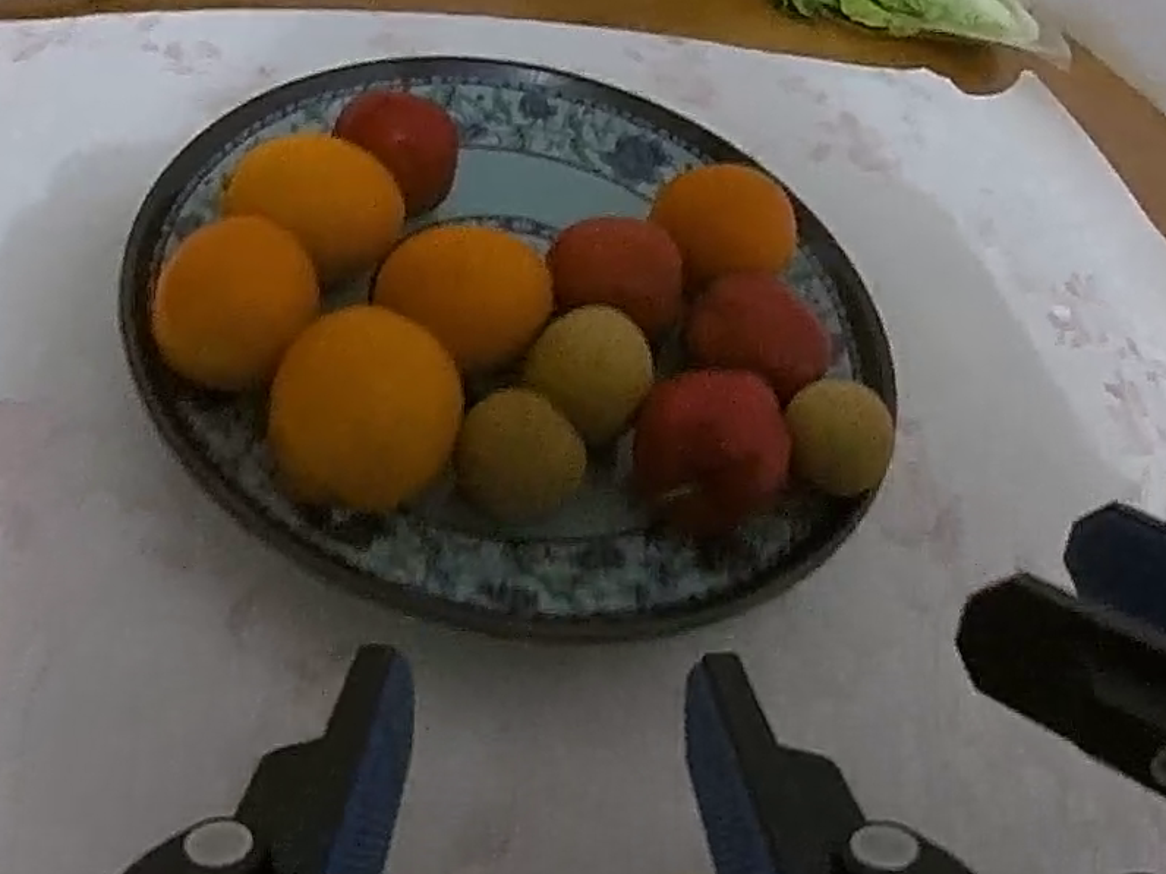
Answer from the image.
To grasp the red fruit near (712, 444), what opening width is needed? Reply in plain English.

The red fruit near (712, 444): about 1.1 inches.

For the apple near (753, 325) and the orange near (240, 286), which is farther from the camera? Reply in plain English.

The apple lies farther out.

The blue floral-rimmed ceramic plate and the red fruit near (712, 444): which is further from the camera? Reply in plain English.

The blue floral-rimmed ceramic plate, it's more distant.

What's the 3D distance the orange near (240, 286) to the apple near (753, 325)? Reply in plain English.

roughly 3.9 inches

